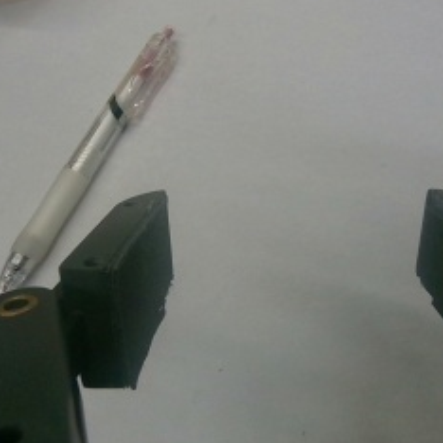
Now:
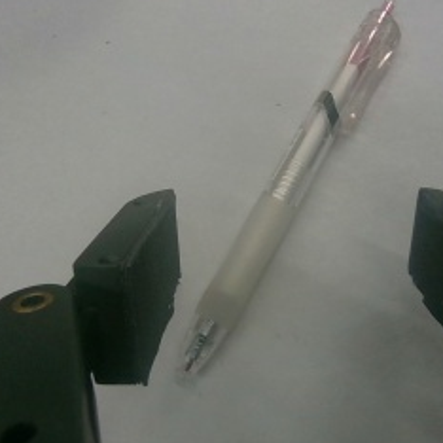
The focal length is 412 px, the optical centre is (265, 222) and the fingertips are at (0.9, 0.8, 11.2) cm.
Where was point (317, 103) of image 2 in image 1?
[106, 104]
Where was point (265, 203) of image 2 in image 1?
[66, 174]
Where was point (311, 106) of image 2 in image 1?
[103, 107]
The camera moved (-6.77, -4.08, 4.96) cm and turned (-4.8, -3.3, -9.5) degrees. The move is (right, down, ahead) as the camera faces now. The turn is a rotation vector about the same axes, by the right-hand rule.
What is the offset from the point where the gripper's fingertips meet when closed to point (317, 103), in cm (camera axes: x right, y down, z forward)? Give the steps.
Match in image 1: (106, 104)
Lens distortion: small
Corrected for the turn = (106, 104) rotated by (4.8, 3.3, 9.5) degrees = (153, 45)
Disparity in x = 153 - 317 = -164 px
Pixels from centre = 153 - 265 = -112 px
Depth = (focal length * move right - pixels from centre * move ahead) / disparity = (412 * (-6.77) - (-112) * 4.96) / (-164) = (-2789.24 - (-555.52)) / (-164) = -2233.72 / (-164) = 13.6 cm
Right of the camera = (x - centre x) * depth / focal length = (317 - 265) * 13.6 / 412 = 1.7 cm
Down from the camera = (y - centre y) * depth / focal length = (103 - 222) * 13.6 / 412 = -3.9 cm
Offset = (right, down, depth) - fingertips = (1.7, -3.9, 13.6) - (0.9, 0.8, 11.2) = (0.8, -4.7, 2.4) cm
If I closed now, would that point be between the fingertips? no
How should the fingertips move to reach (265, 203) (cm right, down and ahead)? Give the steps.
Match in image 1: (66, 174)
Lens distortion: small
Corrected for the turn = (66, 174) rotated by (4.8, 3.3, 9.5) degrees = (105, 110)
Disparity in x = 105 - 265 = -160 px
Pixels from centre = 105 - 265 = -160 px
Depth = (focal length * move right - pixels from centre * move ahead) / disparity = (412 * (-6.77) - (-160) * 4.96) / (-160) = (-2789.24 - (-793.6)) / (-160) = -1995.64 / (-160) = 12.5 cm
Right of the camera = (x - centre x) * depth / focal length = (265 - 265) * 12.5 / 412 = 0.0 cm
Down from the camera = (y - centre y) * depth / focal length = (203 - 222) * 12.5 / 412 = -0.6 cm
Offset = (right, down, depth) - fingertips = (0.0, -0.6, 12.5) - (0.9, 0.8, 11.2) = (-0.9, -1.4, 1.3) cm
If I closed now, would that point be between the fingertips? no
